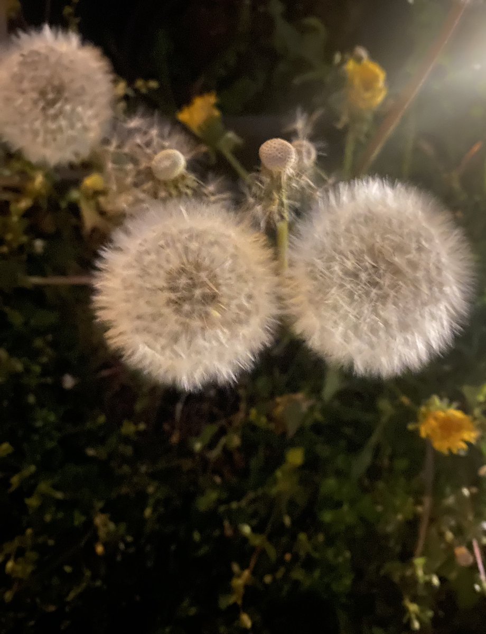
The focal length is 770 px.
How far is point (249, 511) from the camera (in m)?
0.298
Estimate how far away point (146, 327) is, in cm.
22.5
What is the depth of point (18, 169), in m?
0.312
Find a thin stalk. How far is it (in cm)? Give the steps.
Pixel: (426, 499)
Edge pixels: (419, 556), (431, 443)
Size in the image = √((431 − 419)² + (556 − 443)²) = 114 px
Physical size ≈ 4.2 cm
Depth = focal length × physical size / size in the image = 770 × 4.2 / 114 = 28.4 cm
